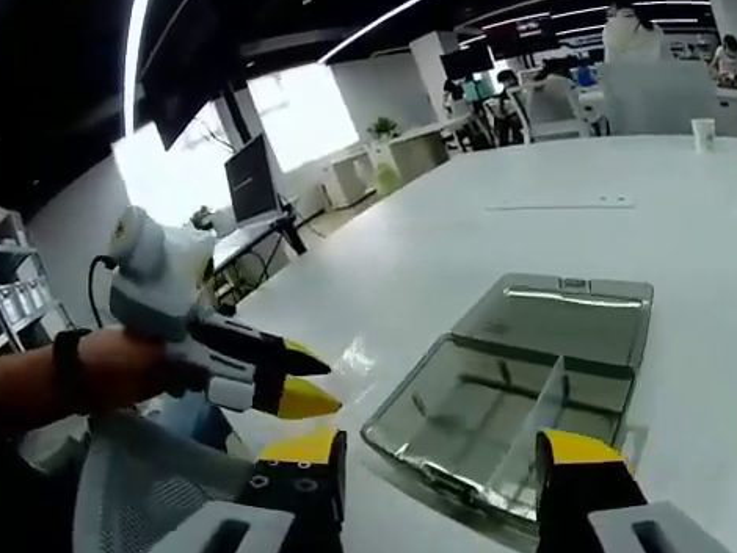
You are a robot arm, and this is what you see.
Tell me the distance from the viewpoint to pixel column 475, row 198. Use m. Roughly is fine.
0.71
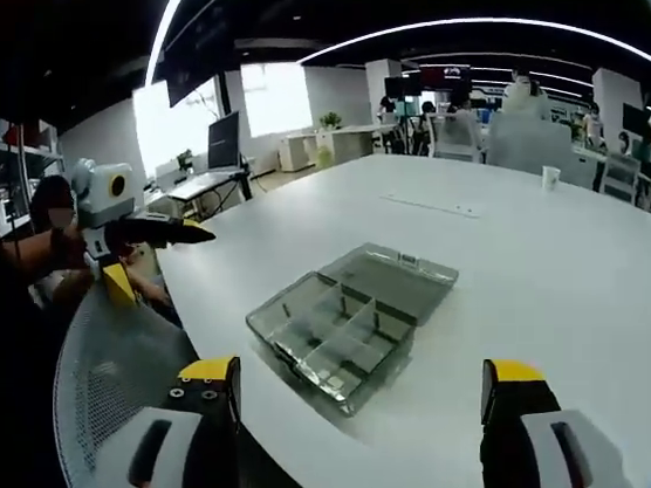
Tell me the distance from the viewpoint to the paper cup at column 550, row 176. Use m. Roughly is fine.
0.54
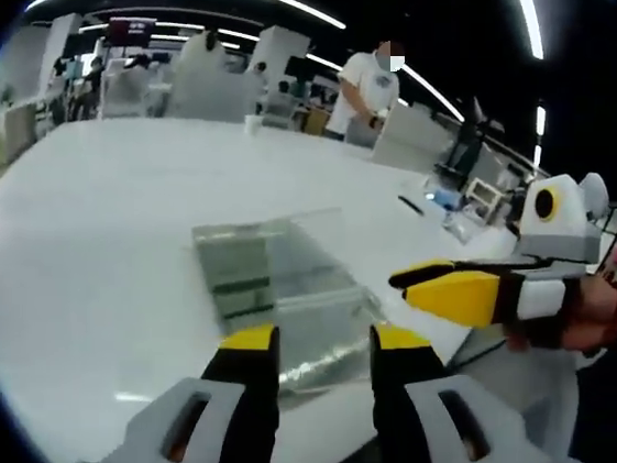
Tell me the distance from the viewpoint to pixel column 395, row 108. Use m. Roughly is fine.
1.00
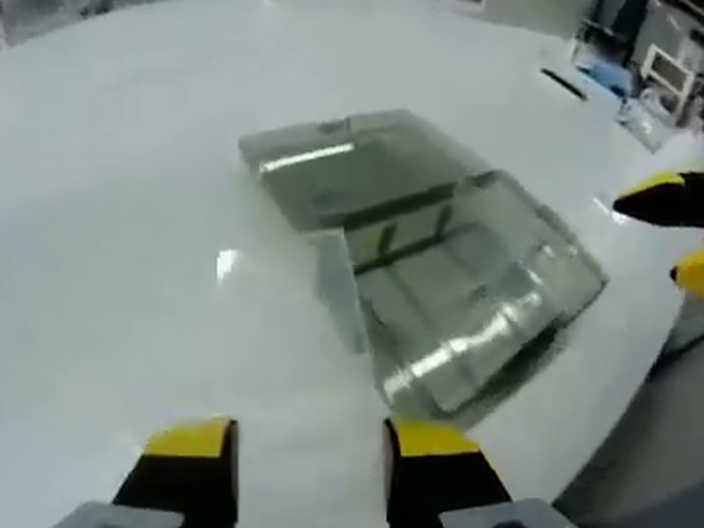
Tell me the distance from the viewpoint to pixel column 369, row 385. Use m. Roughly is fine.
0.19
